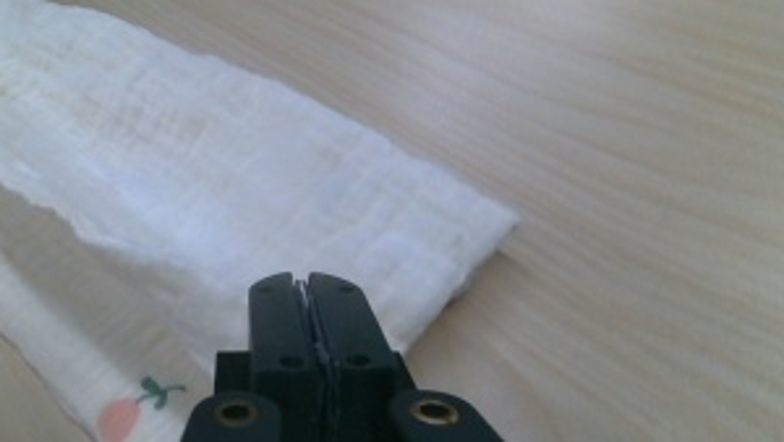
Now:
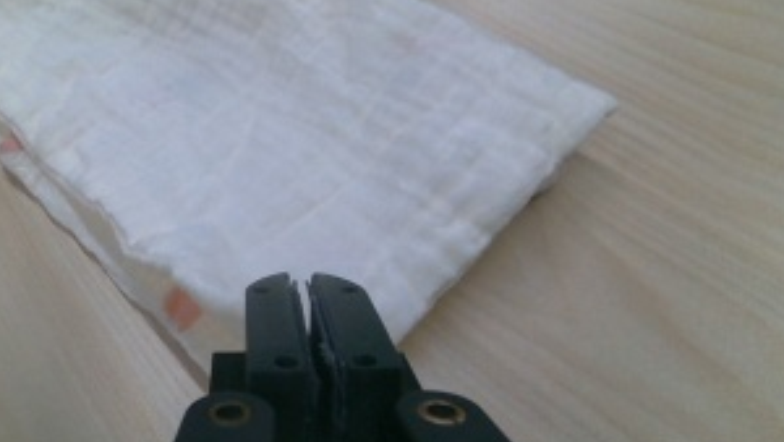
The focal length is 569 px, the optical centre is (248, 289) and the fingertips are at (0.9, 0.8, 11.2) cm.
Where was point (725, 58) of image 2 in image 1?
[617, 167]
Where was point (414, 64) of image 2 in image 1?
[339, 178]
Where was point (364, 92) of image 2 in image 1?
[293, 204]
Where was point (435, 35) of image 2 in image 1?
[358, 151]
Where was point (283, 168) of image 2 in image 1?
[218, 271]
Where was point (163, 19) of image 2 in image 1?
[110, 124]
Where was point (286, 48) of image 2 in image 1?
[221, 159]
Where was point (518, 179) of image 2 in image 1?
[431, 290]
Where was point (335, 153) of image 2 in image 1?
[266, 259]
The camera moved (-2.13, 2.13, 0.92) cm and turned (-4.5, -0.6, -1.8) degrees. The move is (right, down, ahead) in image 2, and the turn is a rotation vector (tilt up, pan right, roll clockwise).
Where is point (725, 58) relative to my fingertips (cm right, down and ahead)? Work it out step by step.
Match in image 1: (617, 167)
Lens distortion: small
Corrected for the turn = (617, 167) rotated by (4.5, 0.6, 1.8) degrees = (637, 131)
Shift in x = 637 - 725 = -88 px
Pixels from centre = 637 - 248 = 389 px
Depth = (focal length · move right - pixels from centre · move ahead) / shift = (569 · (-2.13) - 389 · 0.92) / (-88) = (-1211.97 - 357.88) / (-88) = -1569.85 / (-88) = 17.8 cm
Right of the camera ≈ 15.1 cm
Down from the camera ≈ -7.3 cm
From the fingertips = (right, down, depth) - fingertips = (15.1, -7.3, 17.8) - (0.9, 0.8, 11.2) = (14.2, -8.1, 6.6) cm
Between the fingers? no
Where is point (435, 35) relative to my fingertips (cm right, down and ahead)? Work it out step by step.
Match in image 1: (358, 151)
Lens distortion: small
Corrected for the turn = (358, 151) rotated by (4.5, 0.6, 1.8) degrees = (372, 106)
Shift in y = 106 - 35 = 71 px
Pixels from centre = 106 - 289 = -183 px
Depth = (focal length · move down - pixels from centre · move ahead) / shift = (569 · 2.13 - (-183) · 0.92) / 71 = (1211.97 - (-168.36)) / 71 = 1380.33 / 71 = 19.4 cm
Right of the camera = (x - centre x) · depth / focal length = (435 - 248) · 19.4 / 569 = 6.4 cm
Down from the camera = (y - centre y) · depth / focal length = (35 - 289) · 19.4 / 569 = -8.7 cm
From the fingertips = (right, down, depth) - fingertips = (6.4, -8.7, 19.4) - (0.9, 0.8, 11.2) = (5.5, -9.5, 8.2) cm
Between the fingers? no
